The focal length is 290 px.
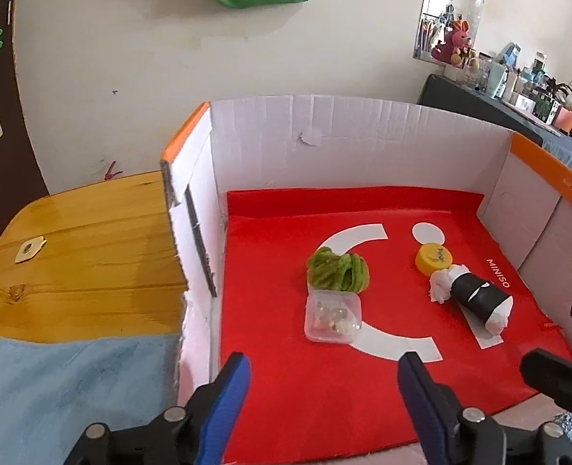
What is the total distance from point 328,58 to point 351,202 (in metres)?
1.01

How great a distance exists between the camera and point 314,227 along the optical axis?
0.25 m

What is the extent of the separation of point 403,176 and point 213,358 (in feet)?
0.70

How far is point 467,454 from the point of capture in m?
0.05

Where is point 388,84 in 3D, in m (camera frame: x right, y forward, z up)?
(0.410, 1.091, 0.652)

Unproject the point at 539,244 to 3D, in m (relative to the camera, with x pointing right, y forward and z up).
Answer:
(0.220, 0.187, 0.000)

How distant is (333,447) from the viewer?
0.11 metres

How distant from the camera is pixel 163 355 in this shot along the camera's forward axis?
161mm

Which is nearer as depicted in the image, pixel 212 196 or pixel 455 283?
pixel 455 283

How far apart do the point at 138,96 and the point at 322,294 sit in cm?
120.3

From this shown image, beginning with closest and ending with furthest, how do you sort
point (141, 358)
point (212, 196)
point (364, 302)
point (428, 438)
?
point (428, 438), point (141, 358), point (364, 302), point (212, 196)

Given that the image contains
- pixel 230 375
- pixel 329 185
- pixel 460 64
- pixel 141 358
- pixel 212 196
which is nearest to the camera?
pixel 230 375

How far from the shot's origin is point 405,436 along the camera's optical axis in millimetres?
113

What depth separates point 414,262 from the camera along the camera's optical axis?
0.22 metres

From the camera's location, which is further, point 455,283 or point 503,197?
point 503,197

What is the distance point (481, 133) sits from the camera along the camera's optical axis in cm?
21.5

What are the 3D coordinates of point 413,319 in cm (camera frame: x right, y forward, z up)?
(8.5, 17.5, -5.6)

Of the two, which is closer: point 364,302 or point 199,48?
point 364,302

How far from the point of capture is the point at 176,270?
0.734 ft

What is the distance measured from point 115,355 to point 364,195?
9.19 inches

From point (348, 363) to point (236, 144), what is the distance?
17.4 centimetres

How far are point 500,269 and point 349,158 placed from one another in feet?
0.55

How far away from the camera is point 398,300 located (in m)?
0.19
